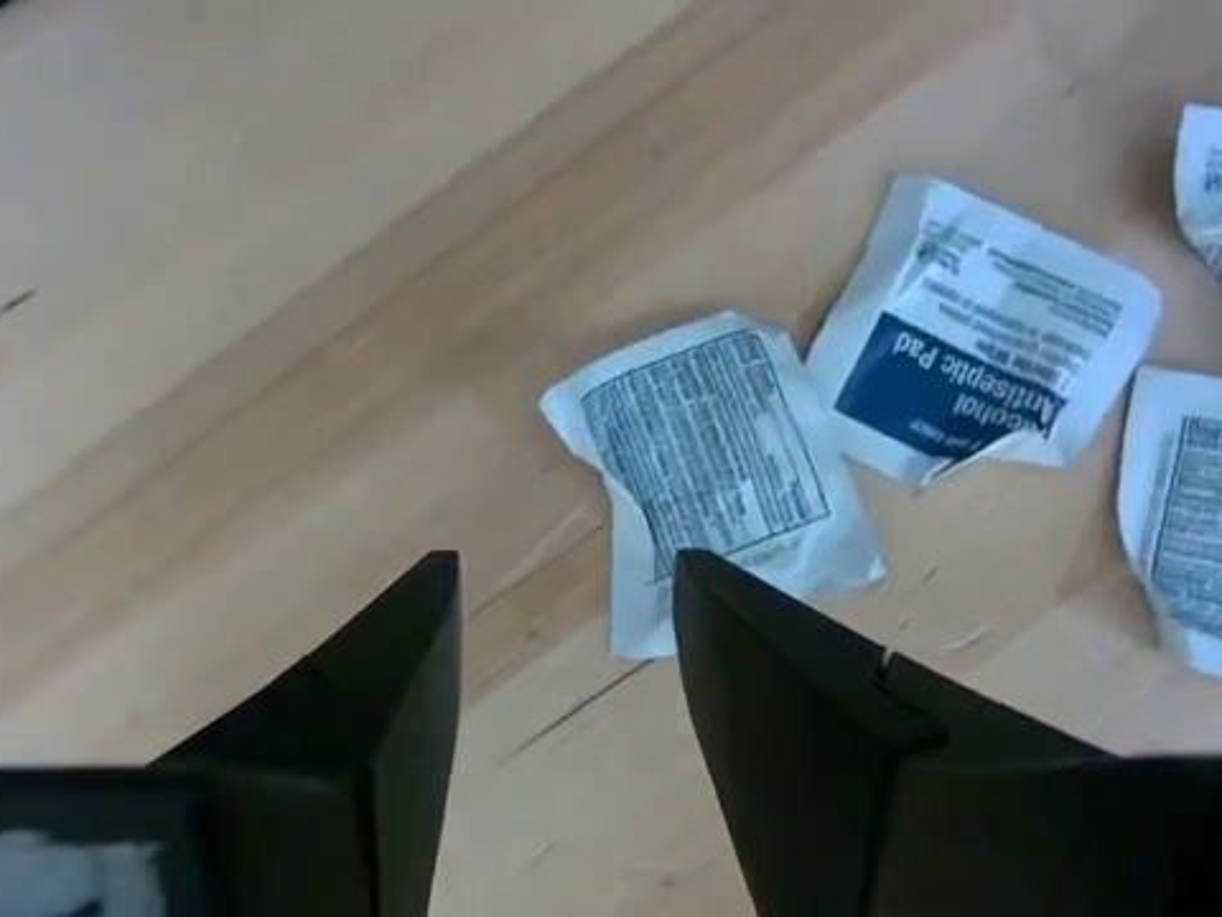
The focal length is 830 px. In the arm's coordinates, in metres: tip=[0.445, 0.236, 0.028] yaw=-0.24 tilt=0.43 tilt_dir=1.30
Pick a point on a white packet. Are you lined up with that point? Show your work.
White packet: at (691, 416)
Going straight down, the gripper lands at: (569, 577)
Offset right in the image ≈ 0.020 m
Offset up in the image ≈ 0.028 m
Image right, in the arm's axes = (cos(yaw), sin(yaw)) = (cos(-0.24), sin(-0.24)) = (0.971, -0.238)
Image up, in the arm's axes = (-sin(yaw), cos(yaw)) = (0.238, 0.971)
Move = offset right × image right + offset up × image up = 0.020 × (0.971, -0.238) + 0.028 × (0.238, 0.971) = (0.026, 0.022) m
Goal = tip + move = (0.445, 0.236) + (0.026, 0.022) = (0.471, 0.258) m
Distance to move = √(0.026² + 0.022²) = 0.034 m
Lined up (within 0.02 m)? 0.034 ≥ 0.02, so no
